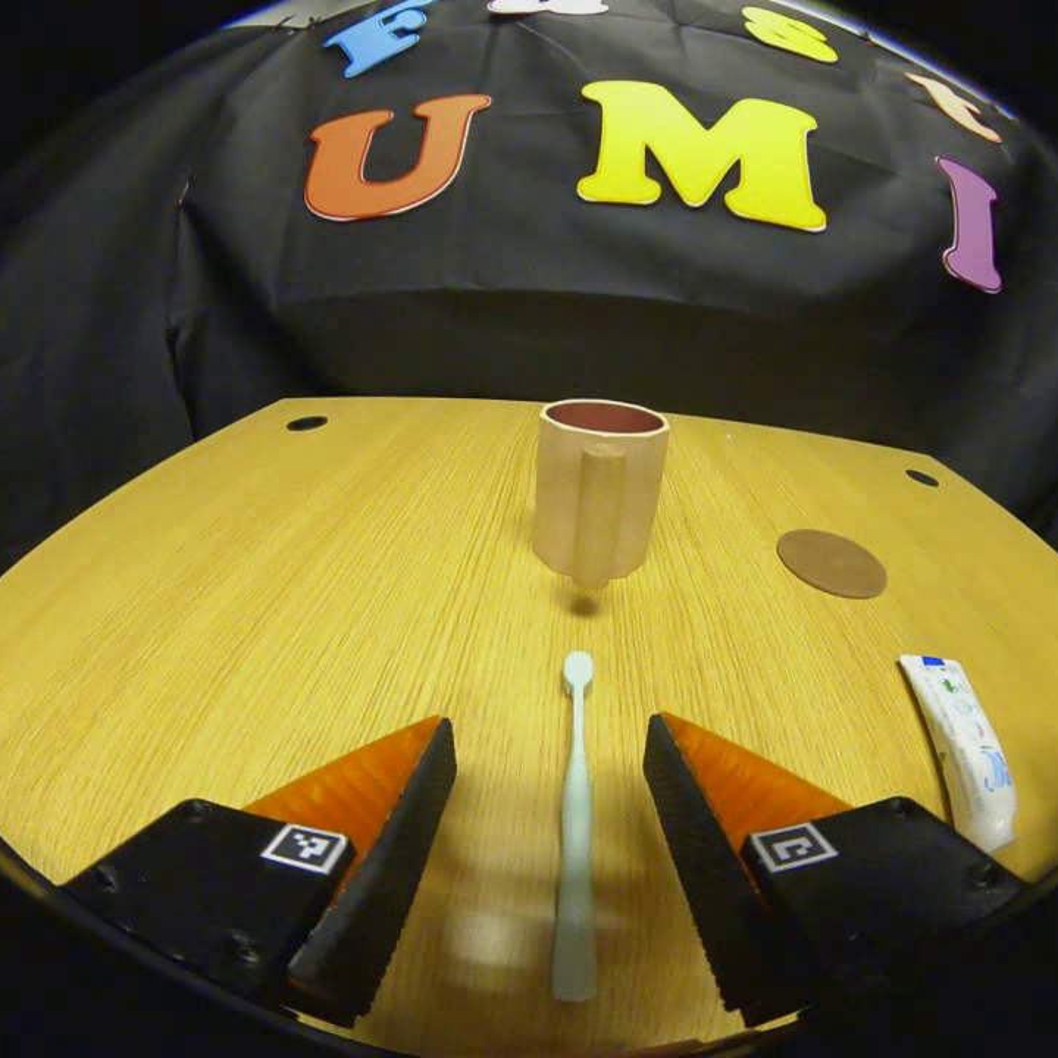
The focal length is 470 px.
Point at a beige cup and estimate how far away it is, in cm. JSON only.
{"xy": [598, 490], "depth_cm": 20.4}
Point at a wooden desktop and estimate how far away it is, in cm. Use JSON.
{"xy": [238, 588], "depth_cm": 23.7}
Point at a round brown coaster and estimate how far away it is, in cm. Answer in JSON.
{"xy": [830, 563], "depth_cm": 29.7}
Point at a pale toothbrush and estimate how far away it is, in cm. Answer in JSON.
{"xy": [576, 823], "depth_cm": 13.6}
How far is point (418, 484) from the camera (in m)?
0.37
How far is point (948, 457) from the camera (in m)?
0.56
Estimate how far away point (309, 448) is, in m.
0.43
